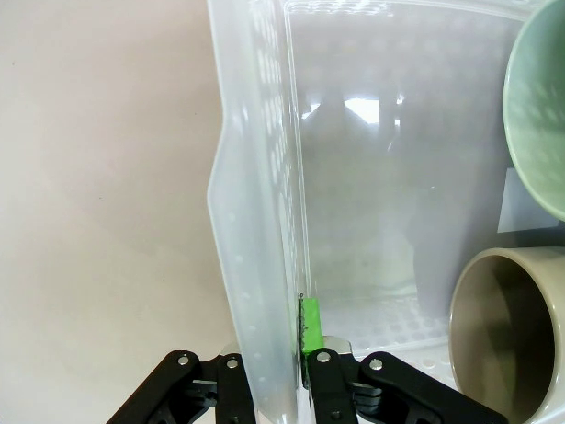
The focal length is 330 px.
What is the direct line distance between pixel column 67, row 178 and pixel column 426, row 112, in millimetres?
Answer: Approximately 192 millimetres
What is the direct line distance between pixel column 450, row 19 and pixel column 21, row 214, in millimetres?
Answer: Approximately 267 millimetres
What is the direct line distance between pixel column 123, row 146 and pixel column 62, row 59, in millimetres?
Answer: Approximately 61 millimetres
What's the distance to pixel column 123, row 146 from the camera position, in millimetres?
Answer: Approximately 150 millimetres
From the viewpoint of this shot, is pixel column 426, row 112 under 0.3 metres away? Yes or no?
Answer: Yes
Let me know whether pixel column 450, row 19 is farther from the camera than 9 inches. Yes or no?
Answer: No
